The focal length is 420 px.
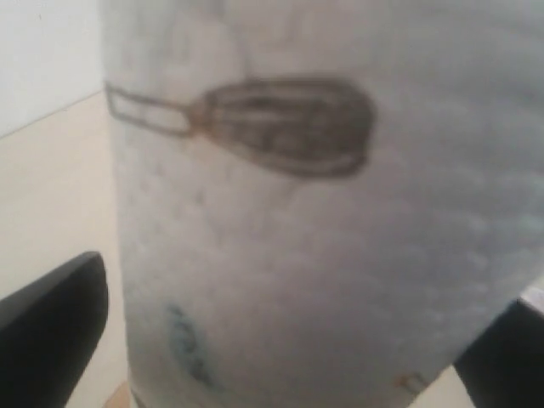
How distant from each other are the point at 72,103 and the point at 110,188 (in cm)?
14.4

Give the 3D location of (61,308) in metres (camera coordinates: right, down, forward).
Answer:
(-0.039, 0.023, 0.079)

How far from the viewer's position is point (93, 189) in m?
0.36

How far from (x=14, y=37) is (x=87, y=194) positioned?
14.3 cm

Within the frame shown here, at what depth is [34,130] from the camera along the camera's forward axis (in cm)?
40.8

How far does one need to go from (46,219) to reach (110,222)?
1.83 inches

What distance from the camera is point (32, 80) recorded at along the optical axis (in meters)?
0.39

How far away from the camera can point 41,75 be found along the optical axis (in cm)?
39.6

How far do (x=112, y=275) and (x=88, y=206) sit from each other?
0.07m

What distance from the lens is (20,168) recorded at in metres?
0.36

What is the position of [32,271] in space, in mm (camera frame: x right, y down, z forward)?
(-163, 59, 290)

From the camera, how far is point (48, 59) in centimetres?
39.4

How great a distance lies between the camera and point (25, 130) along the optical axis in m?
0.41

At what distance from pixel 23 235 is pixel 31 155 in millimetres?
101

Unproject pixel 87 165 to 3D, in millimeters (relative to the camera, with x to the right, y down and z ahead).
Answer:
(-166, -18, 383)

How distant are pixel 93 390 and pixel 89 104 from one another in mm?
312

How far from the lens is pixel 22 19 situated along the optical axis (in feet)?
1.15

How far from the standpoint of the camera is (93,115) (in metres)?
0.45
